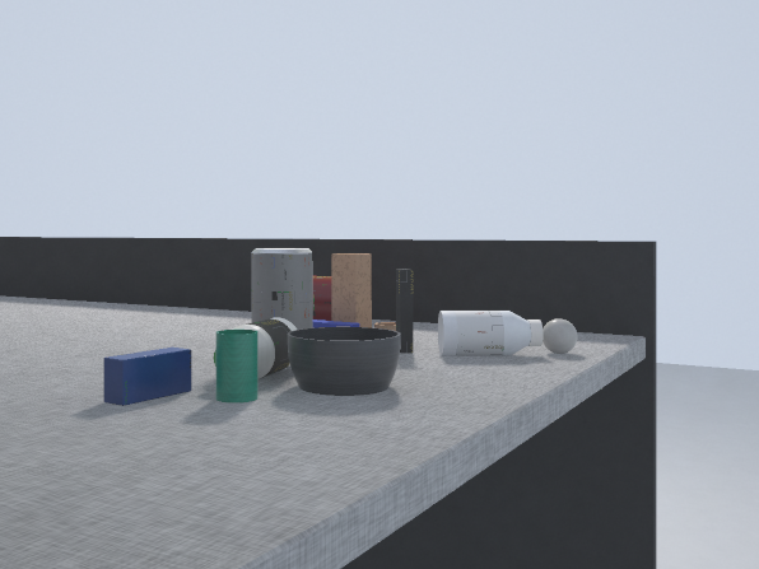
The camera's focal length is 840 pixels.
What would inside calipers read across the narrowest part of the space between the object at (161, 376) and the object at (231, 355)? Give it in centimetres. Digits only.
4
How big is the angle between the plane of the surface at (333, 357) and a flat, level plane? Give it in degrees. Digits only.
85
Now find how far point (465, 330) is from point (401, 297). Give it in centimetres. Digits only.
9
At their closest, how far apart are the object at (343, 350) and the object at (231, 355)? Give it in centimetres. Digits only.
4
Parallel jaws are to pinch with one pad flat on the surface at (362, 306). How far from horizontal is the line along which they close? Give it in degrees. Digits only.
0
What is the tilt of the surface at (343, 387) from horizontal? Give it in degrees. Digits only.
65
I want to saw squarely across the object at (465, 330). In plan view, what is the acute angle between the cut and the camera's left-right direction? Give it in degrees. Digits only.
86
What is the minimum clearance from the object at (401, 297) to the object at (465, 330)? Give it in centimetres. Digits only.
3
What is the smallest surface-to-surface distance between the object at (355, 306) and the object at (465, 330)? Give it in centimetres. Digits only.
15
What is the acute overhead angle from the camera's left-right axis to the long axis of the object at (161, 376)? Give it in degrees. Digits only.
57
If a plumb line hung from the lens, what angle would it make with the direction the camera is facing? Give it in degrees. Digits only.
86
